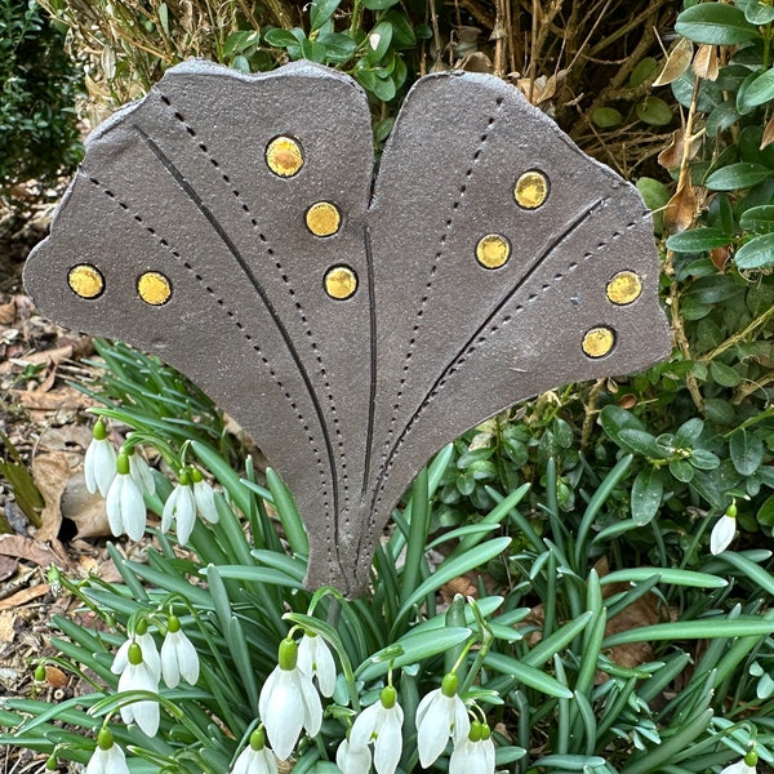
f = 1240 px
the garden ceramic ornament at (350, 268) depth estimate: 30.9 cm.
the small green leaf at (698, 240) z distance from camera: 36.2 cm.
farthest of the snowdrop flower at (289, 702) and point (600, 137): Point (600, 137).
